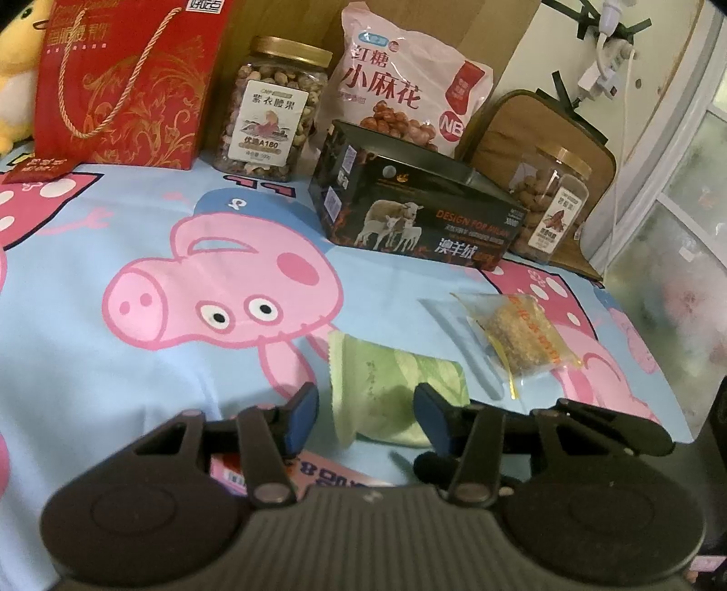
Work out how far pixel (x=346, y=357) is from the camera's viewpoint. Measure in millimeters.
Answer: Approximately 159 mm.
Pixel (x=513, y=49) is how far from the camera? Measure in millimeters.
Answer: Approximately 364 mm.
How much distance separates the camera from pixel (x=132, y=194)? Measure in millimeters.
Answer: Approximately 221 mm.
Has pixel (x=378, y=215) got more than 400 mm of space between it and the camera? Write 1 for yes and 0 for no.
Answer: 0
